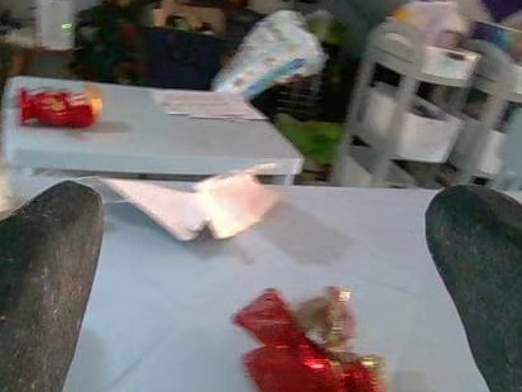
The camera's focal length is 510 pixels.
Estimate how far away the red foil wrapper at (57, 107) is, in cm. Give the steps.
True span ≈ 17.4 cm
Edge pixels: (19, 109), (101, 106)
Apparent span = √((101 − 19)² + (109 − 106)²) = 82 px
Distance = focal length × true span / apparent span = 510 × 17.4 / 82 = 108.2 cm
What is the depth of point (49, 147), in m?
1.06
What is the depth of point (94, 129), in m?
1.19
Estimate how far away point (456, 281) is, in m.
0.09
